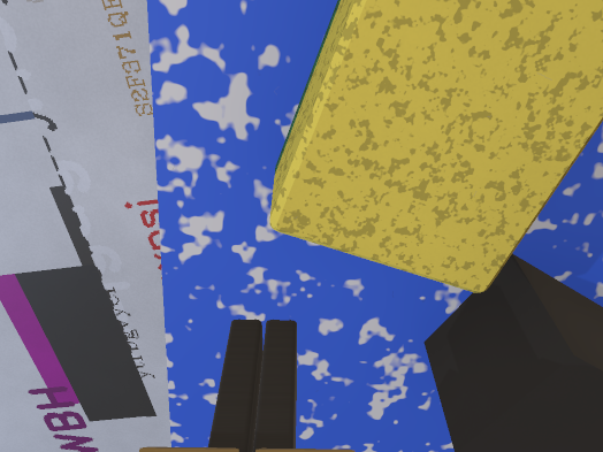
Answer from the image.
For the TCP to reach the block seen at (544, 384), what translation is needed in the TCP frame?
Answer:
Right by 8.0cm / down by 2.1cm / forward by 0.9cm.
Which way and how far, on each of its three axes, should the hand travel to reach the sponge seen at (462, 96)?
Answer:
Right by 4.7cm / up by 6.0cm / forward by 2.2cm.
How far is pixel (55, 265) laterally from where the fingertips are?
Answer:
Left by 8.2cm.
